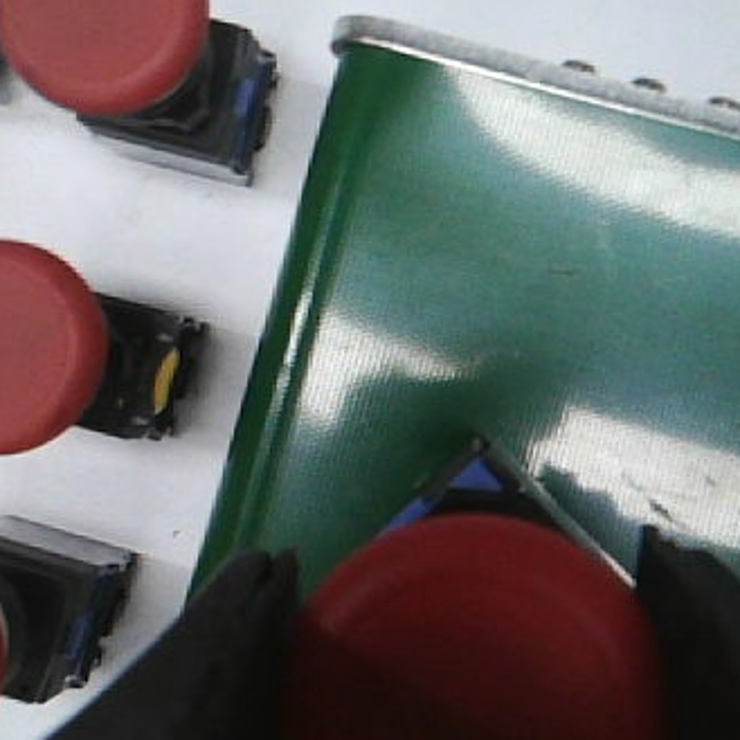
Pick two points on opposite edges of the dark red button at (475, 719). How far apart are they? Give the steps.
Actual span ≈ 3.6 cm
Opposite edges: (286, 719), (662, 719)
Apparent span = 662 - 286 = 376 px
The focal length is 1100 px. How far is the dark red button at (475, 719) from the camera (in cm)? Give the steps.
Depth = focal length × actual span / apparent span = 1100 × 3.6 / 376 = 10.5 cm
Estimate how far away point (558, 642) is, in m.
0.10
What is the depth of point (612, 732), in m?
0.10
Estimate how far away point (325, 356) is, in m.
0.20
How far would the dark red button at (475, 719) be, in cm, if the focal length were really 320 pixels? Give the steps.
Depth = focal length × actual span / apparent span = 320 × 3.6 / 376 = 3.1 cm
